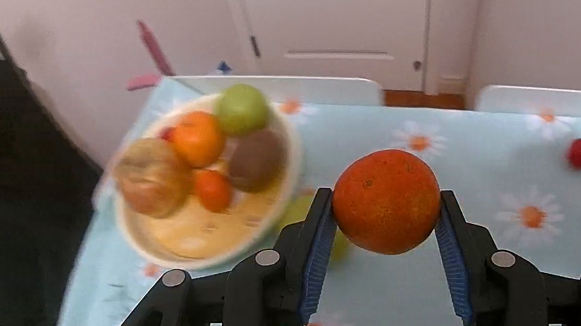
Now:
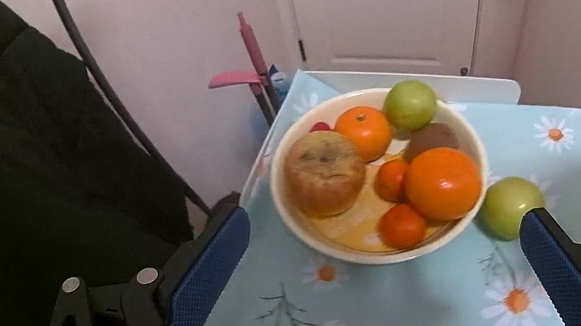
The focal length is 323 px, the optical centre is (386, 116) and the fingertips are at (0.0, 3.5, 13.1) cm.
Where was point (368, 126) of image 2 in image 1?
[196, 132]
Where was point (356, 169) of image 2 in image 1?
[160, 176]
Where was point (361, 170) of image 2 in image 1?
[168, 177]
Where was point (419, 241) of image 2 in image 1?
[219, 249]
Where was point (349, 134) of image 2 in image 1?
[176, 140]
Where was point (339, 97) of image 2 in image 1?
[193, 102]
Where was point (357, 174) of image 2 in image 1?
[161, 180]
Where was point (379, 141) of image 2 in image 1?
[204, 147]
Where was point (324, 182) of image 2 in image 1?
[133, 186]
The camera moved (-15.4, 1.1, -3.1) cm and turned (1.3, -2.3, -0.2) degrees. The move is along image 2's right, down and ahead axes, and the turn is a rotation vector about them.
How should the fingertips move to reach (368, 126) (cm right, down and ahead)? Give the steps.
Same point in image 1: (196, 132)
Lens distortion: too large to triangulate
Estimated depth: about 30.1 cm
Right of the camera = (x - centre x) * depth / focal length = (368 - 386) * 30.1 / 323 = -1.7 cm
Down from the camera = (y - centre y) * depth / focal length = (126 - 116) * 30.1 / 323 = 0.9 cm
From the fingertips = (right, down, depth) - fingertips = (-1.7, 0.9, 30.1) - (0.0, 3.5, 13.1) = (-1.7, -2.6, 17.0) cm
Is that point where the fingertips would close? no
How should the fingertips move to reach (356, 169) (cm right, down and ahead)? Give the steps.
Same point in image 1: (160, 176)
Lens distortion: too large to triangulate
Estimated depth: about 25.3 cm
Right of the camera = (x - centre x) * depth / focal length = (356 - 386) * 25.3 / 323 = -2.3 cm
Down from the camera = (y - centre y) * depth / focal length = (169 - 116) * 25.3 / 323 = 4.2 cm
From the fingertips = (right, down, depth) - fingertips = (-2.3, 4.2, 25.3) - (0.0, 3.5, 13.1) = (-2.3, 0.7, 12.2) cm
Is that point where the fingertips would close? no
